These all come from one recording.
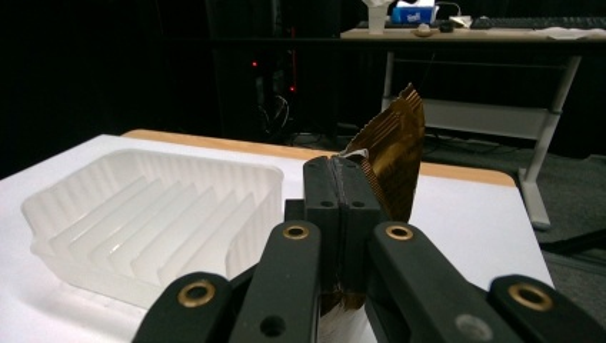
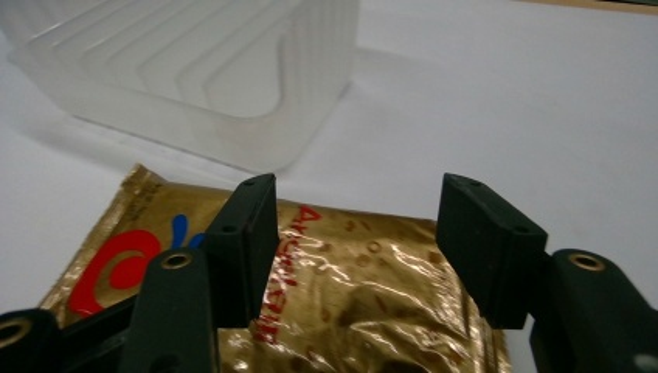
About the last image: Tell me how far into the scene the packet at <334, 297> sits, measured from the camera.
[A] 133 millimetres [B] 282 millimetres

[A]

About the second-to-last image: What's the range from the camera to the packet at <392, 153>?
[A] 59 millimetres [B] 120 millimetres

[B]

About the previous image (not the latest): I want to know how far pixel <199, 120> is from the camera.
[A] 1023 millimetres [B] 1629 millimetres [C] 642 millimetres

[B]

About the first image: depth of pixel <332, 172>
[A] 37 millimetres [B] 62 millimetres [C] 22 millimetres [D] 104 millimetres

[D]

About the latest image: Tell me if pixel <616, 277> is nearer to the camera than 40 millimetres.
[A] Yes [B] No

[B]

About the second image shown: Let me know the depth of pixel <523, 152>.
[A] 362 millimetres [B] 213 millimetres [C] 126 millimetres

[B]

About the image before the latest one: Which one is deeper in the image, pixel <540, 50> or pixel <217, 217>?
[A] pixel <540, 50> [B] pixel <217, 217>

[A]

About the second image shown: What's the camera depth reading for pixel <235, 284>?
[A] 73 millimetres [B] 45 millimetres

[A]

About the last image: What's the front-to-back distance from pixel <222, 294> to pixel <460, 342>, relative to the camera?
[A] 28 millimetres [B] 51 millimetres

[B]

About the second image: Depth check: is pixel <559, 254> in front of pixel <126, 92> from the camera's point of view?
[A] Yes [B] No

[A]

